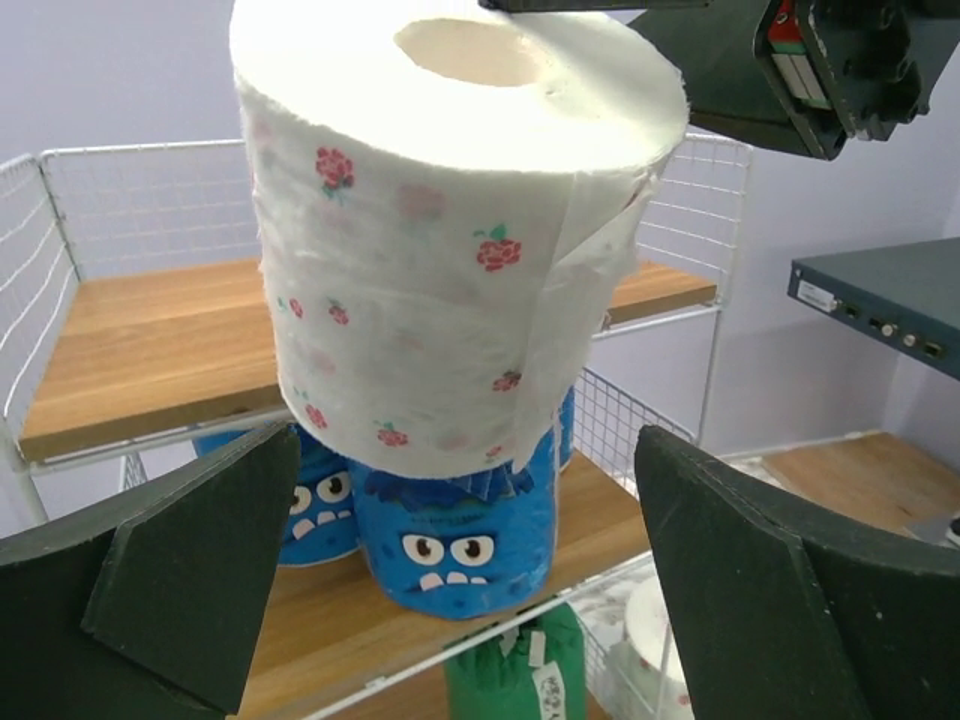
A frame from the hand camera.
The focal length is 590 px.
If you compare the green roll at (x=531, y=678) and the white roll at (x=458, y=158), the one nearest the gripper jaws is the white roll.
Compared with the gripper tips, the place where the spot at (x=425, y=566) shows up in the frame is lower.
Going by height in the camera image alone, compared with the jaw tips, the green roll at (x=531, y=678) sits lower.
